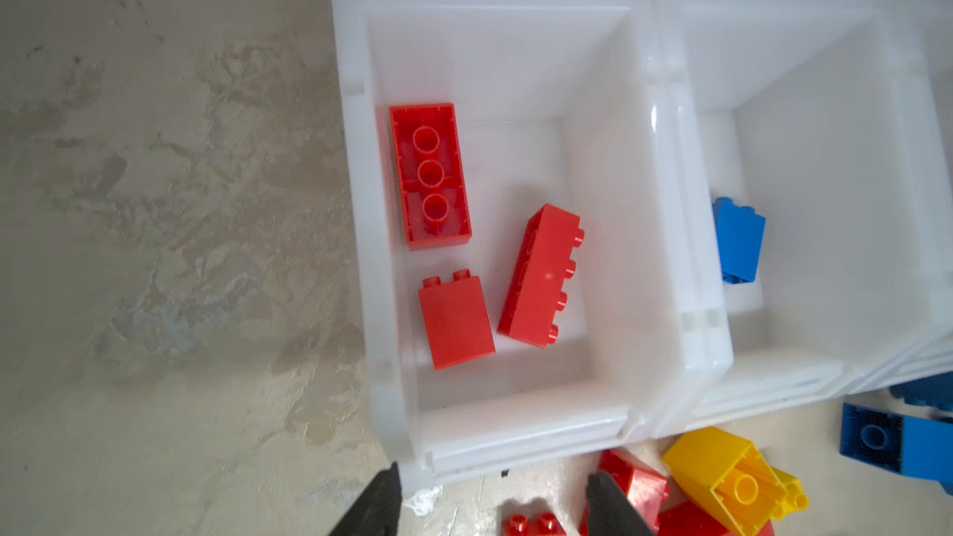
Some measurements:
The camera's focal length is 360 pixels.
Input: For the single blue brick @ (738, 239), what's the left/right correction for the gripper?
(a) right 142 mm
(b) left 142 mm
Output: (a) right 142 mm
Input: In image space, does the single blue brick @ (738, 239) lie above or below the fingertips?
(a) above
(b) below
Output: (a) above
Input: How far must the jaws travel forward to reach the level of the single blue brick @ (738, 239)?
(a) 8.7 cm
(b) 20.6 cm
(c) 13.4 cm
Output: (c) 13.4 cm
